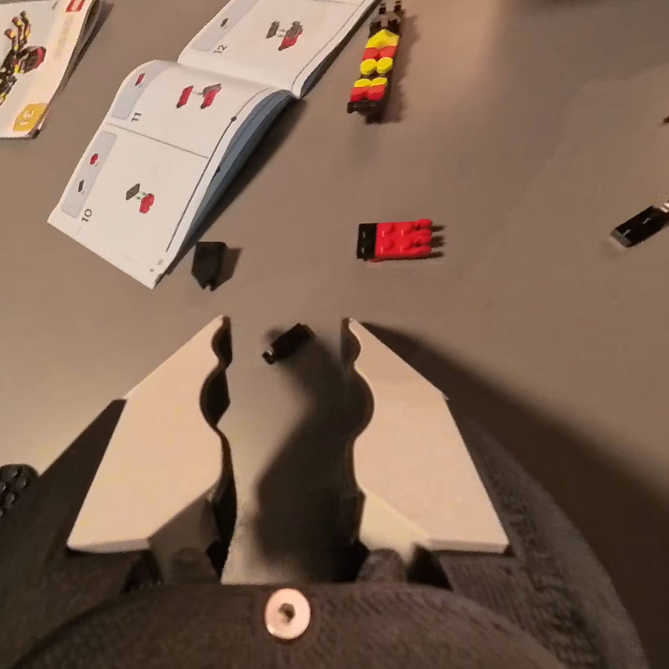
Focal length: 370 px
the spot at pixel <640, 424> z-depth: 13 cm
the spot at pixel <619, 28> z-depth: 20 cm
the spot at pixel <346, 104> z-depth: 21 cm
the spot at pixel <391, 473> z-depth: 7 cm
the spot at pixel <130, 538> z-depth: 6 cm
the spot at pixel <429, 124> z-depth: 20 cm
